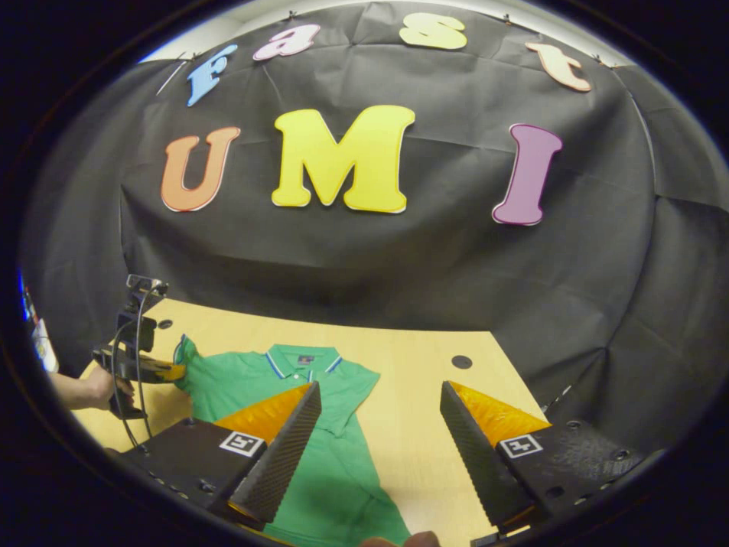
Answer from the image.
1. I need to know: is the shirt at (252, 381) over 300 millimetres from the camera? Format: JSON
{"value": true}
2. between the point at (213, 427) and the point at (519, 146) which is further from camera
Format: JSON
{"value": "point at (519, 146)"}
3. Is the point at (242, 118) in front of the point at (461, 103), as seen from the camera? Format: JSON
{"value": false}
4. how far is it the point at (213, 427) to the shirt at (252, 381)
I need it in millimeters. Format: JSON
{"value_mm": 426}
5. Estimate depth: the point at (345, 206). I need it in millimeters. Format: JSON
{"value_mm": 580}
